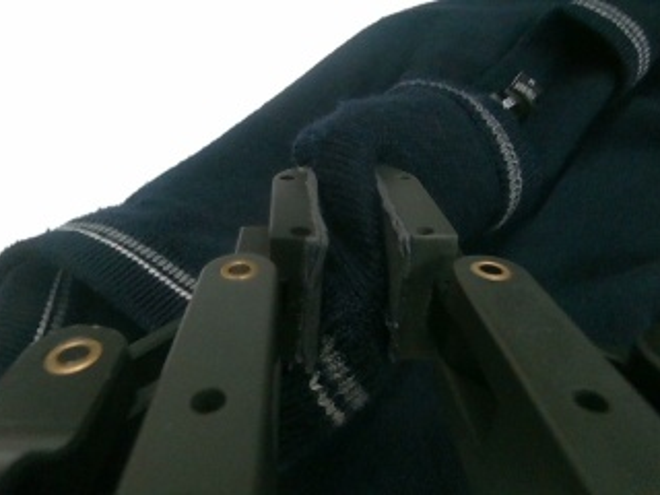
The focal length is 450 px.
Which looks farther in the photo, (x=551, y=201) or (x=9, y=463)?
(x=551, y=201)

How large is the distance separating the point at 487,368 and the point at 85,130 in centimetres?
24.0

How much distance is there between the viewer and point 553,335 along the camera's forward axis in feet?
0.22

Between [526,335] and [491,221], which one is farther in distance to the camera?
[491,221]

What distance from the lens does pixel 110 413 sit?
0.195 ft

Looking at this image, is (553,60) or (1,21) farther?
(1,21)

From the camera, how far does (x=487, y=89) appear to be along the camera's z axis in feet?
0.63

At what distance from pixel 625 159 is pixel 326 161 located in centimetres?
20.3

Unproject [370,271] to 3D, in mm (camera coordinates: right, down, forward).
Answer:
(9, 5, 103)

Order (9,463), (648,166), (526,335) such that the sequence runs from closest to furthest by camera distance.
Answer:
(9,463), (526,335), (648,166)

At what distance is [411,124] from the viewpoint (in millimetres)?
143

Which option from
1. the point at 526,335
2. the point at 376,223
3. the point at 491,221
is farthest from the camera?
the point at 491,221

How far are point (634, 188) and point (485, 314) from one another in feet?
0.69

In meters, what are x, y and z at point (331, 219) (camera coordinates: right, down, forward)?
(0.000, -0.007, 0.110)

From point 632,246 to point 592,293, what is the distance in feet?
0.13

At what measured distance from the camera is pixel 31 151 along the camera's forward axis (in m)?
0.22

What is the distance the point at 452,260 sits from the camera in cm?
9.1

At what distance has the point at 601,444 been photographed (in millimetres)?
50

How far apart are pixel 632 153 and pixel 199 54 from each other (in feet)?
0.84

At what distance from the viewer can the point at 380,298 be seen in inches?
4.02

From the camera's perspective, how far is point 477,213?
0.17 meters

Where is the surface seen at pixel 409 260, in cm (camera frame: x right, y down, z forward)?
(1.6, 0.3, 9.1)

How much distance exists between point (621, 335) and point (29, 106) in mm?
302
